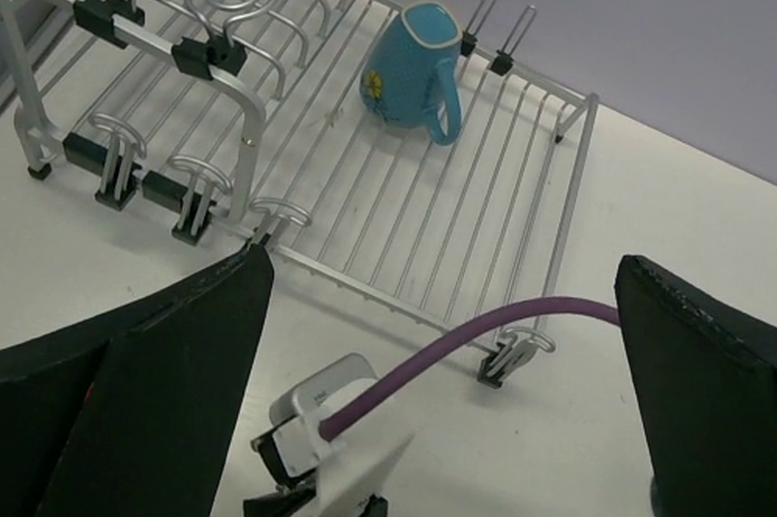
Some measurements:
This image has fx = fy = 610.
Facing the same way as the lens, would the dish rack at pixel (214, 59) be off to your right or left? Return JSON.
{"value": "left"}
Looking at this photo's reflection in a mirror, which side of the picture is the dish rack at pixel (214, 59) on, left or right? Return JSON.
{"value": "right"}
